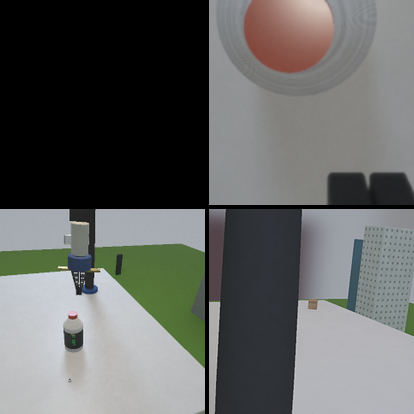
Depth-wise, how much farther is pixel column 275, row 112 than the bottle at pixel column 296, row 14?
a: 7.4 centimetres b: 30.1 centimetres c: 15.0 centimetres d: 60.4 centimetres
c
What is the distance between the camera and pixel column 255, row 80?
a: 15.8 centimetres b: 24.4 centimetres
b
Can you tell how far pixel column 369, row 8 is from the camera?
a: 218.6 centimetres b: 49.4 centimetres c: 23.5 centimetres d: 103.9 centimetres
c
